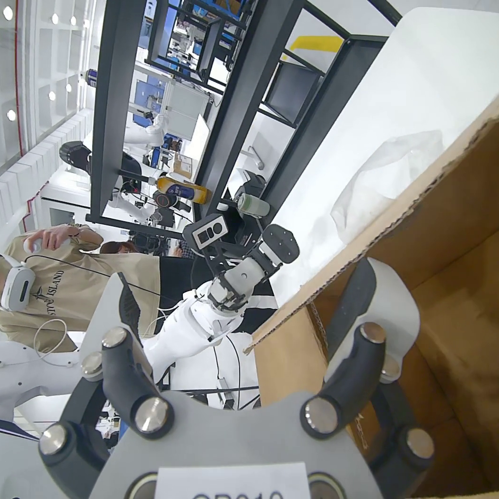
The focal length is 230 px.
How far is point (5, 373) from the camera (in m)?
0.387
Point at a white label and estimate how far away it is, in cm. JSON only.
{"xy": [270, 480], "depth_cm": 5.0}
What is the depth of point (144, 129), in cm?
139.2
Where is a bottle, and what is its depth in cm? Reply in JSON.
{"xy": [184, 189], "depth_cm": 80.0}
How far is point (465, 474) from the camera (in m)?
0.201
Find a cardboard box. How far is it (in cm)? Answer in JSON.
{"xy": [468, 265], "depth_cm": 24.9}
